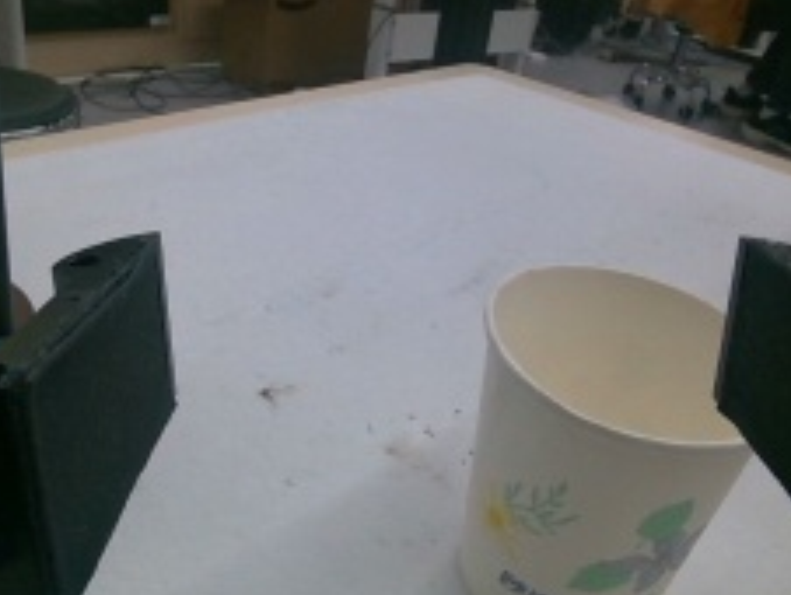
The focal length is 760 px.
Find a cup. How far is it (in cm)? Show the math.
Location: (610, 456)
Edge pixels: (475, 451), (732, 481)
Size in the image = √((732 - 475)² + (481 - 451)²) = 259 px
Real size ≈ 5.7 cm
Depth = focal length × real size / size in the image = 760 × 5.7 / 259 = 16.7 cm
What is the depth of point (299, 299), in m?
0.329
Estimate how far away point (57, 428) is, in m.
0.071
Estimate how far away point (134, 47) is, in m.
2.786
